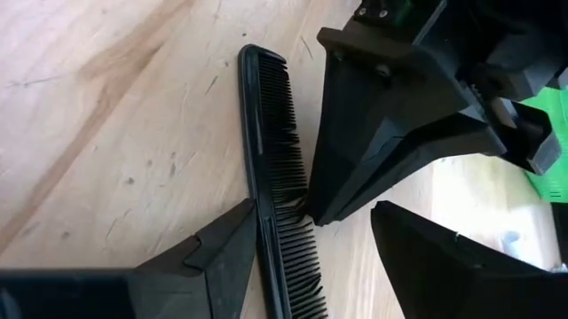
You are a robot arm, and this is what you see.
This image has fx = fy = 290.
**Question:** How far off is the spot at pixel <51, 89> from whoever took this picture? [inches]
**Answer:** 3.2 inches

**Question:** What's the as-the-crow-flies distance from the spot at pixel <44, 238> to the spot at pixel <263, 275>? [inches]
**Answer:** 2.7 inches

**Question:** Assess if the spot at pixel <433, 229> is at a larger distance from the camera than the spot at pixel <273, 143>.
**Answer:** no

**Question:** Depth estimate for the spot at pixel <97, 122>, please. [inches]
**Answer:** 3.4 inches

